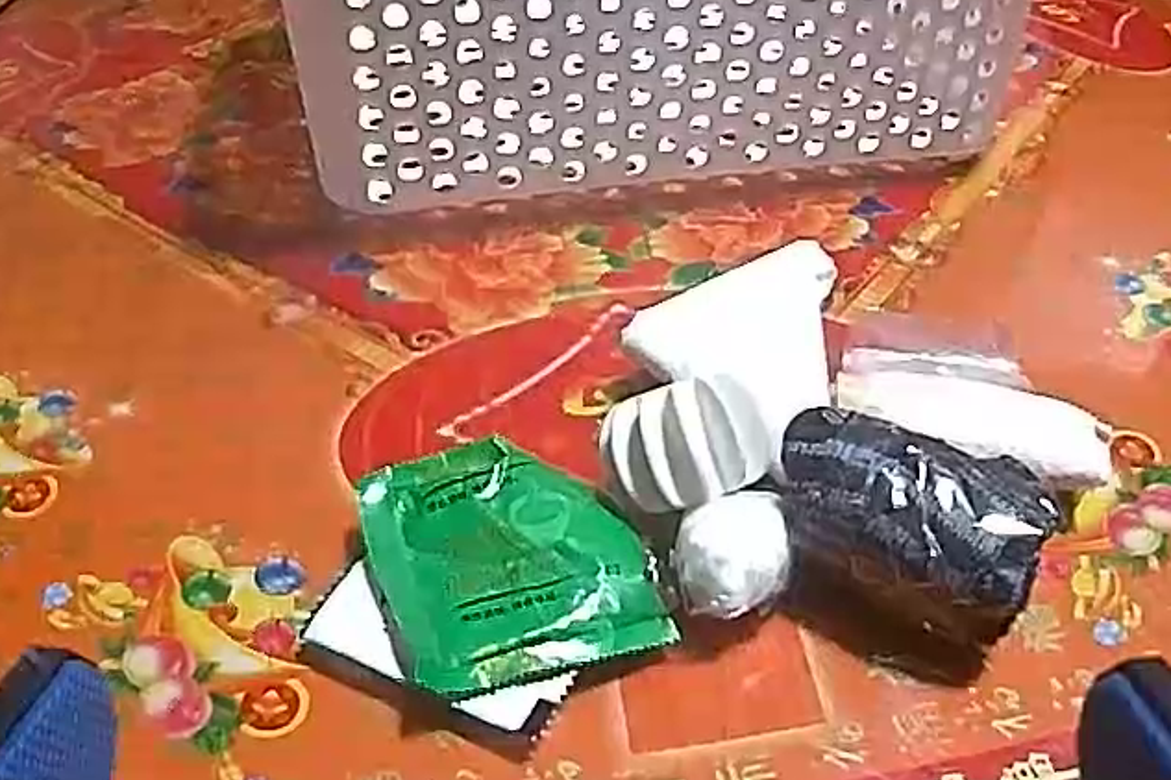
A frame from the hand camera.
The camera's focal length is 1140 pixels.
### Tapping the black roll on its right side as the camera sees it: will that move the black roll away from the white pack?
no

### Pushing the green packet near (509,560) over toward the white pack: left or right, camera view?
right

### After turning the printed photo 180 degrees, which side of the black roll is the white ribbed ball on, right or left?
right

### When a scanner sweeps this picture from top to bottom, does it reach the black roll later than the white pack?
yes

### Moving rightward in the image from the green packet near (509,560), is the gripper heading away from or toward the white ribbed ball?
toward

